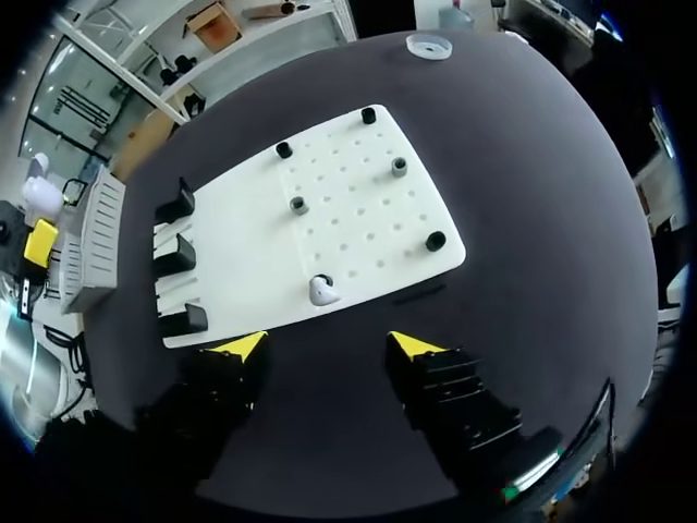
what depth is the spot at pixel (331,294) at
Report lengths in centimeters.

about 12.8 centimeters

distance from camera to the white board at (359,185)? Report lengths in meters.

about 0.170 meters

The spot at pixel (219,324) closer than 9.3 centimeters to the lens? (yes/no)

no

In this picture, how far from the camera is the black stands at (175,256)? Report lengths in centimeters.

about 17.0 centimeters

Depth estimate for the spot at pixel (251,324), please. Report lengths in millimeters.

about 168 millimeters

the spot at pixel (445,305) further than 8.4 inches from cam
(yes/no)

no

